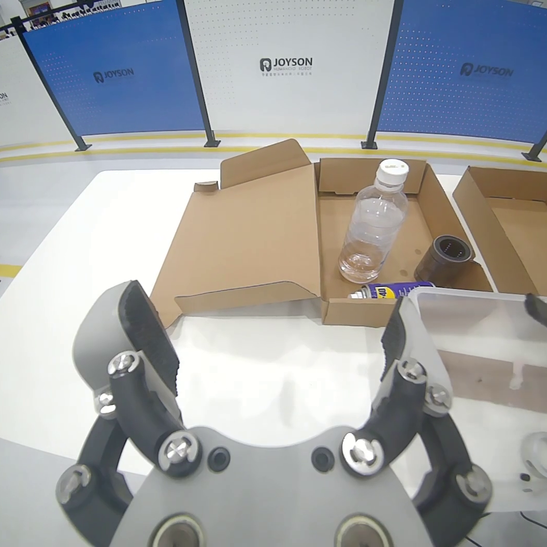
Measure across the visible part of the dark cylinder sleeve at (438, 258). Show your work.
Physical span ≈ 5.0 cm
Edges: (427, 251), (458, 272)
Apparent span = √((458 − 427)² + (272 − 251)²) = 37 px
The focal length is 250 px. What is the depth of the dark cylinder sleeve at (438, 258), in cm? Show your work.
Depth = focal length × physical span ÷ apparent span = 250 × 5.0 ÷ 37 = 33.8 cm
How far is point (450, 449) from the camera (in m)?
0.070
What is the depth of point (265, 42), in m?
1.721
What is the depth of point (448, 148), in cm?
203.7
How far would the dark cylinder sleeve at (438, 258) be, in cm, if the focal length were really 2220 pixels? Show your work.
Depth = focal length × physical span ÷ apparent span = 2220 × 5.0 ÷ 37 = 300.0 cm
